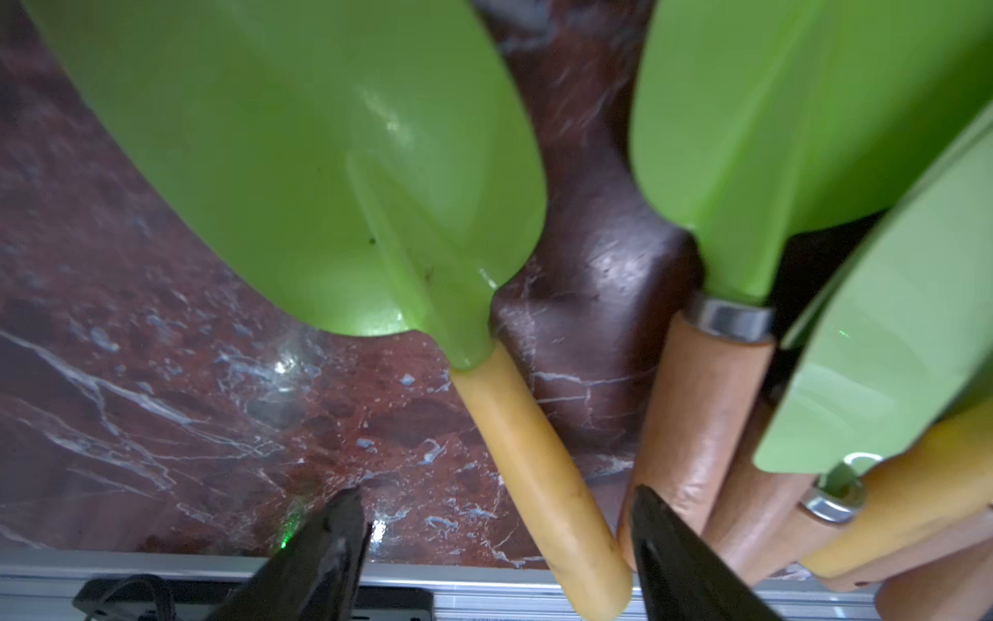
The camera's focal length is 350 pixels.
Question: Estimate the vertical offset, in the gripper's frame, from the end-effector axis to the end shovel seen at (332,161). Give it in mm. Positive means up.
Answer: 81

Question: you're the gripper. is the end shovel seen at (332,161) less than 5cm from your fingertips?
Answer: no

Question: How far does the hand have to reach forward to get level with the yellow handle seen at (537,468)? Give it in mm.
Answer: 9

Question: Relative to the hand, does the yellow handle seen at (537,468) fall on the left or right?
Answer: right

